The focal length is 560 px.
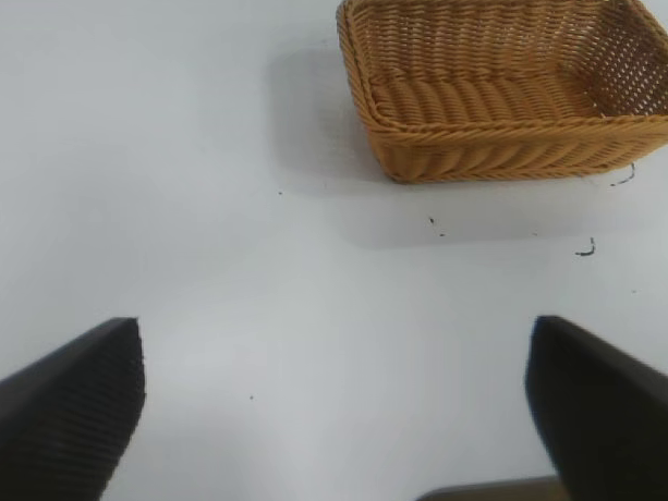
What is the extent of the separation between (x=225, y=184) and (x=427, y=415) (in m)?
0.20

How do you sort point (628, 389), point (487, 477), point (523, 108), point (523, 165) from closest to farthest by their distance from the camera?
point (628, 389) < point (487, 477) < point (523, 165) < point (523, 108)

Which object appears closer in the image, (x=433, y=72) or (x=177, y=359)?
(x=177, y=359)

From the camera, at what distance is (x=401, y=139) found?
323 millimetres

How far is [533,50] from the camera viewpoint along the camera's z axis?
45.0 centimetres

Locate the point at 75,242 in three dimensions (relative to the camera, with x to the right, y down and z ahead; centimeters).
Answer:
(-15.9, -0.5, 35.1)

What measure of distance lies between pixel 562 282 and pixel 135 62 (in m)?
0.36

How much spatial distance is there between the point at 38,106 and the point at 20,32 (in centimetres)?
9.1

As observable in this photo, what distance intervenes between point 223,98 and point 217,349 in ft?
0.69

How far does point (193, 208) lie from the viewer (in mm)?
371

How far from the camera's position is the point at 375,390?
0.31m

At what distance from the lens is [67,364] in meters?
0.10

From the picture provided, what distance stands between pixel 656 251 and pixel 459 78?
0.638 feet

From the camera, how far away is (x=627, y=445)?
0.09 metres

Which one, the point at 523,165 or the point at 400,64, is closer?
the point at 523,165

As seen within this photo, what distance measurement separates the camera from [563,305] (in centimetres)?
34.4

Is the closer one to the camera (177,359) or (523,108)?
(177,359)

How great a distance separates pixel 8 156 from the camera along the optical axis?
387mm

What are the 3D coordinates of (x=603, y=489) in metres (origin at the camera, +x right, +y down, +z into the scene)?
(0.045, 0.040, 0.095)

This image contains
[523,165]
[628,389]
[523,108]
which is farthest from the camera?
[523,108]

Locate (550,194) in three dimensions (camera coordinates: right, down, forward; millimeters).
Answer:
(153, -40, 394)

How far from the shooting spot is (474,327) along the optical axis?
333mm

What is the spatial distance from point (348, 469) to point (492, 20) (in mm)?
338
